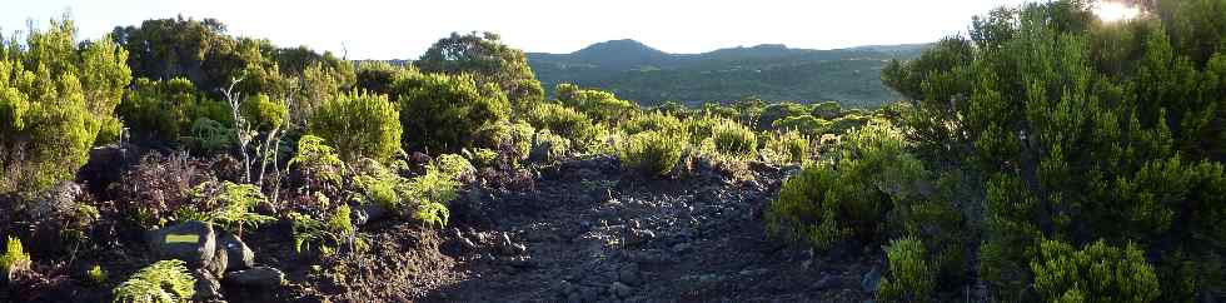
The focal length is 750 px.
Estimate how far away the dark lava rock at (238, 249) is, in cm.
468.0
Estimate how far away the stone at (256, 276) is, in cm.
455.1
